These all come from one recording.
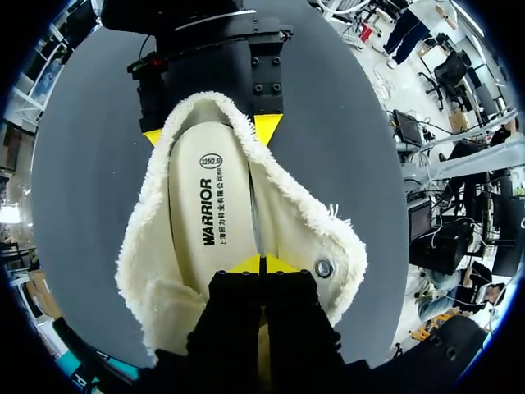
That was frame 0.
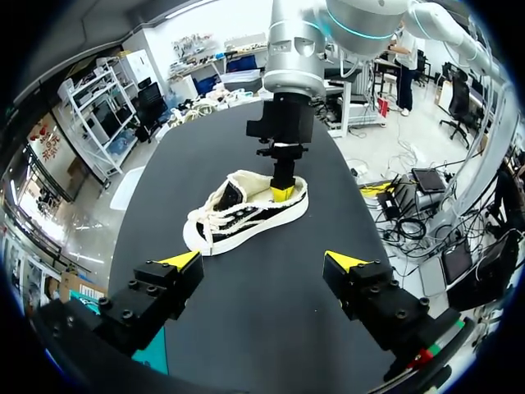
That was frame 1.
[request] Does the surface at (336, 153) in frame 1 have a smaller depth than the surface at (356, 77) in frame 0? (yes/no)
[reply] no
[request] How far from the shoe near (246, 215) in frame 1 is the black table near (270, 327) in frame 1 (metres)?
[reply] 0.195 m
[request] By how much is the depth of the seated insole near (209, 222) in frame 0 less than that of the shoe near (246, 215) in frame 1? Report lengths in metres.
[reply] 0.161 m
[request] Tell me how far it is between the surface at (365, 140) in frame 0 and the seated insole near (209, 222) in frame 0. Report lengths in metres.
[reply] 0.183 m
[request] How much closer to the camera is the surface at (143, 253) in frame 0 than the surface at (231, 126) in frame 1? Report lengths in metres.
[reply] 0.540 m
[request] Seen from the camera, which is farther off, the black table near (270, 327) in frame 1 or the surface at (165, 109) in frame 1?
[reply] the surface at (165, 109) in frame 1
